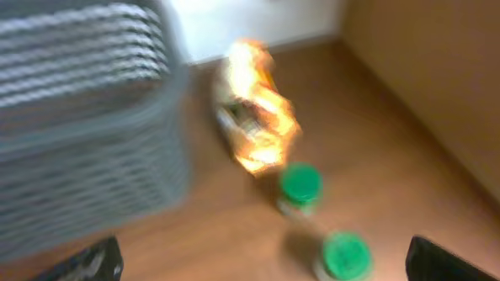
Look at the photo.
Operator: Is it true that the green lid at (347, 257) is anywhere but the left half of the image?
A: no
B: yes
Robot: B
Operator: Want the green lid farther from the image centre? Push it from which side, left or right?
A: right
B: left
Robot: B
